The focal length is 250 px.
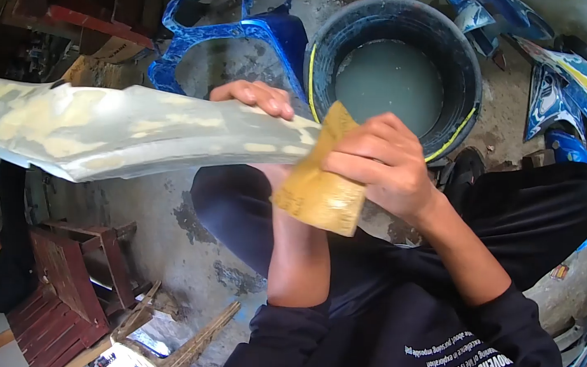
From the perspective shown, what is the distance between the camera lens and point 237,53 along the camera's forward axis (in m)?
0.737

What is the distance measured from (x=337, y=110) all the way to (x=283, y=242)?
155 millimetres

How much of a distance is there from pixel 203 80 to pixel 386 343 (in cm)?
87.6

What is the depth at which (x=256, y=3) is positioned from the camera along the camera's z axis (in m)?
0.682

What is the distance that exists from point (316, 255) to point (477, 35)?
0.716 metres

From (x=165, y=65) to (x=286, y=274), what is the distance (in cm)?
55.0

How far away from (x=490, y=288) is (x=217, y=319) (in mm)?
840

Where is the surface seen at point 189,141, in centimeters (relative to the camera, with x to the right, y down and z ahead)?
(-6.5, -2.6, 14.8)

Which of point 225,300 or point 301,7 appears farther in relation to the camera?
point 225,300

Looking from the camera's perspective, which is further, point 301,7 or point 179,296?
point 179,296

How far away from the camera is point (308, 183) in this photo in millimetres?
219

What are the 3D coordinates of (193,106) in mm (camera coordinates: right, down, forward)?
(-72, -55, 167)

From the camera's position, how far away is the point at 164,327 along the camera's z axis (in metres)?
1.069

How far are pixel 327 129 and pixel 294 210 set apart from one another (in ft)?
0.296

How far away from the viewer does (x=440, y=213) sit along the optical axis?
0.240 m

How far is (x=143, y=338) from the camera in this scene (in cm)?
115.5

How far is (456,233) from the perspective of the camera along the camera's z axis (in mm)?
240

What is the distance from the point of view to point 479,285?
0.236 m

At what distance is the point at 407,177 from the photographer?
0.647ft

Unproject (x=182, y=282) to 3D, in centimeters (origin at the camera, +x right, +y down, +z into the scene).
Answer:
(-47.6, 42.2, 94.8)
